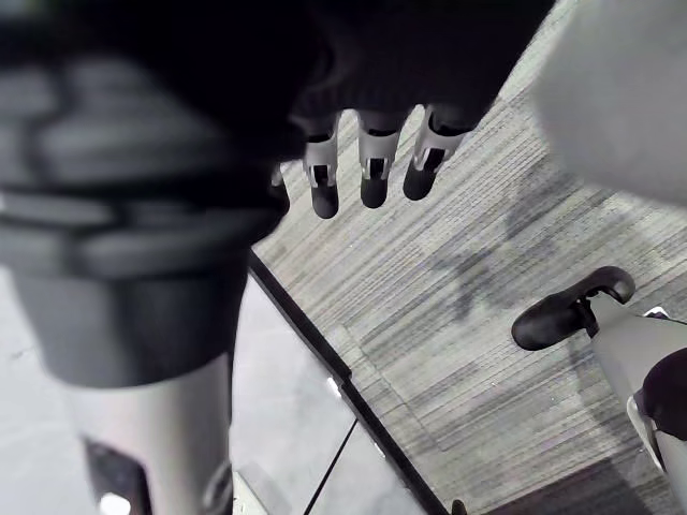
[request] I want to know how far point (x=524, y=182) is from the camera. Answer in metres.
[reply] 0.543 m.
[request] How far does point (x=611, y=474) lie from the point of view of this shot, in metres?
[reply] 0.551 m.
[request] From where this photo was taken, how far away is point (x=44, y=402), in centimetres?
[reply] 33.2 cm.
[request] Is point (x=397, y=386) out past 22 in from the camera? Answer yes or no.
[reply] Yes.
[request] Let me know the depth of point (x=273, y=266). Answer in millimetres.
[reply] 772 mm.
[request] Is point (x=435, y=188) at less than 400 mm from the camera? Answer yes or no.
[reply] No.
